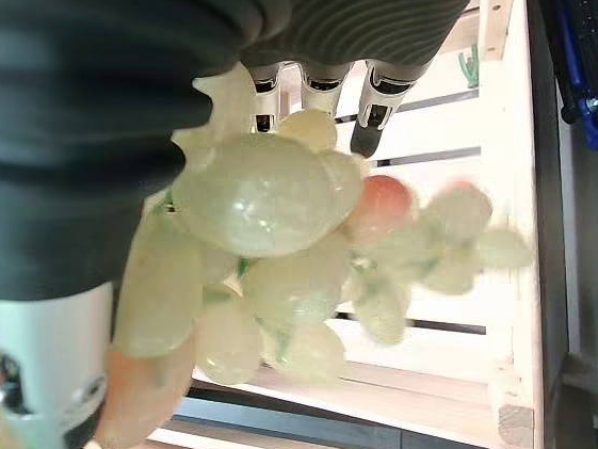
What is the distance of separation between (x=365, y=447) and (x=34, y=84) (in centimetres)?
41.0

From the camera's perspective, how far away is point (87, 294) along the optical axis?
0.202ft

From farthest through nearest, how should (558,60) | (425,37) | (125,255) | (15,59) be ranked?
(558,60) > (425,37) > (125,255) > (15,59)

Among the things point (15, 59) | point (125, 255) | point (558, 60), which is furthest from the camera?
point (558, 60)

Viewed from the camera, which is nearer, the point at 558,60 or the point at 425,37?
the point at 425,37

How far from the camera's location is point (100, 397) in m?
0.069

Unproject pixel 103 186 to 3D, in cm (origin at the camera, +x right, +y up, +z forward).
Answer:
(-3.1, 0.6, 5.4)

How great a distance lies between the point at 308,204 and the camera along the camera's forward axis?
78 mm

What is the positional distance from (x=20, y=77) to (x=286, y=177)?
0.046 meters

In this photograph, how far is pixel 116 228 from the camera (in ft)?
0.196

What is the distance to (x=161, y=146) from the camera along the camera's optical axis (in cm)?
6.0

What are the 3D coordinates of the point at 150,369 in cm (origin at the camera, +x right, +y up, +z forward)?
(-3.5, -3.5, 7.9)

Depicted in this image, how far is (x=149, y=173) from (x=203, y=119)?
15 millimetres

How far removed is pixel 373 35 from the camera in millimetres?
85

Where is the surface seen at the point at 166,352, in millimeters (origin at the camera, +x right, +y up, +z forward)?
(-32, -31, 79)

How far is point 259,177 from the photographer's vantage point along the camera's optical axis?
0.074m

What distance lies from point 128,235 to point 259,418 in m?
0.407

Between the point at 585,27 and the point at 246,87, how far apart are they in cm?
43.3

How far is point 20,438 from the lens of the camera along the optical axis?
0.067 metres

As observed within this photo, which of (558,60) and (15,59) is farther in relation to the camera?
(558,60)

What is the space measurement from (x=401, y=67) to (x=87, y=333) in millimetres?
108

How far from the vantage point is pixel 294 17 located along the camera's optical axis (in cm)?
7.7

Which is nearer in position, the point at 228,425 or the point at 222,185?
the point at 222,185
